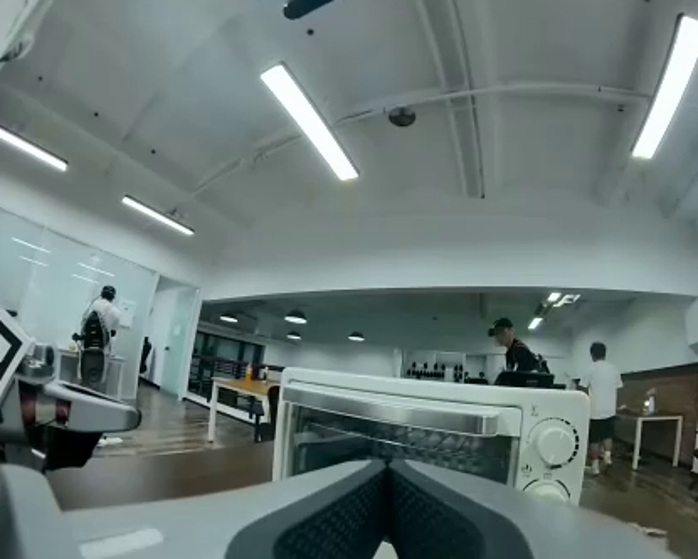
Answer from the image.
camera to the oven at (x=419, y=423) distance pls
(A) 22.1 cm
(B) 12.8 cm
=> (A) 22.1 cm
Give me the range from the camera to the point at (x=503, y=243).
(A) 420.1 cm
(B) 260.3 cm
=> (B) 260.3 cm
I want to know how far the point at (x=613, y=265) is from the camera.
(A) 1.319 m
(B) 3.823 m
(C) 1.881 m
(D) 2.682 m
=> (C) 1.881 m
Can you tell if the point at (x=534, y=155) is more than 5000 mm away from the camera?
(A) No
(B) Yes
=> (A) No
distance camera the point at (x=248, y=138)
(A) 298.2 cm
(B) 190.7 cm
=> (A) 298.2 cm
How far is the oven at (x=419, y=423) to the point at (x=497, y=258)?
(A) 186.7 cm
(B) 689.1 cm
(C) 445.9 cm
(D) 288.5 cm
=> (D) 288.5 cm
